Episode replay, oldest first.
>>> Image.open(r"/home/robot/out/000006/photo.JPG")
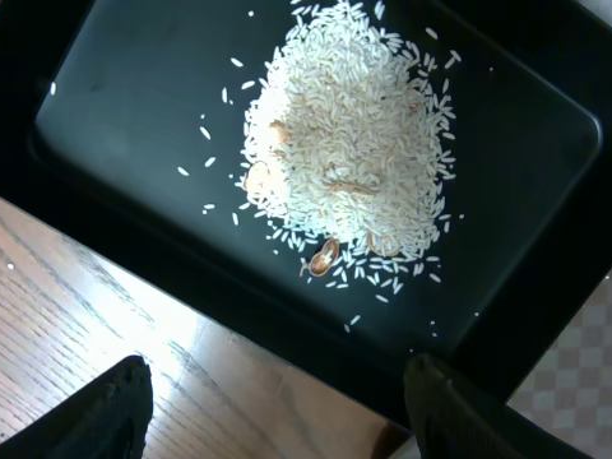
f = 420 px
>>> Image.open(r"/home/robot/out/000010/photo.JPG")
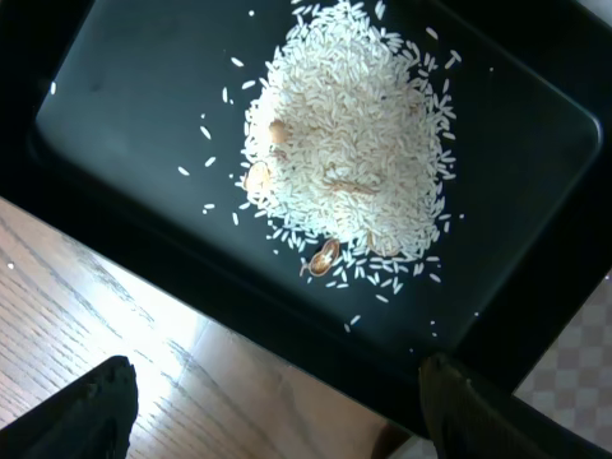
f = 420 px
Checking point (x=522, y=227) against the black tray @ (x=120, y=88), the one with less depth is the black tray @ (x=120, y=88).
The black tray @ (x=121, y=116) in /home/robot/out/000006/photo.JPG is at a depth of 7.7 inches.
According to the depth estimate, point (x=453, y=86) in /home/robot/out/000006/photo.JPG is 8.1 inches from the camera.
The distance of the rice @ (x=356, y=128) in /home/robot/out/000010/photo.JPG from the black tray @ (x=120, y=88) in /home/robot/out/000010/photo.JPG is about 4.5 inches.
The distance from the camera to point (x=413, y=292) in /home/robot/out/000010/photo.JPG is 8.8 inches.
